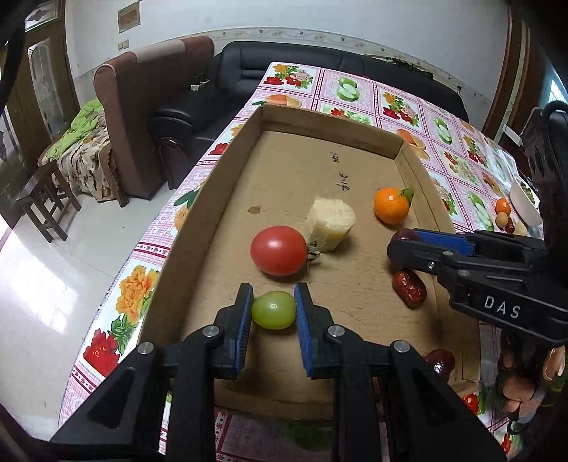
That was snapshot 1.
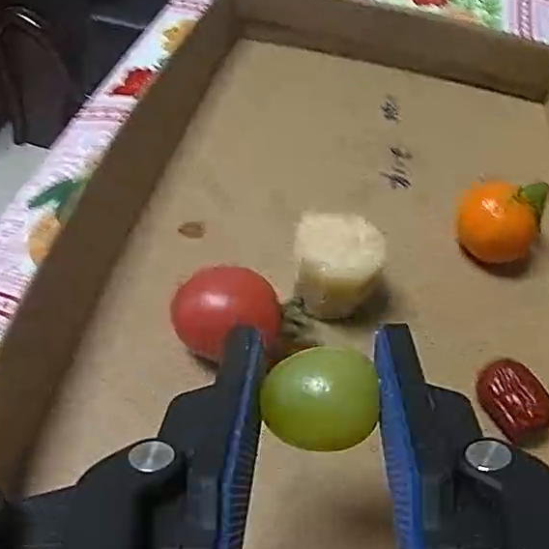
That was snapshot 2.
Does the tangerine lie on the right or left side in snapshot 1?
right
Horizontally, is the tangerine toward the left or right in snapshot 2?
right
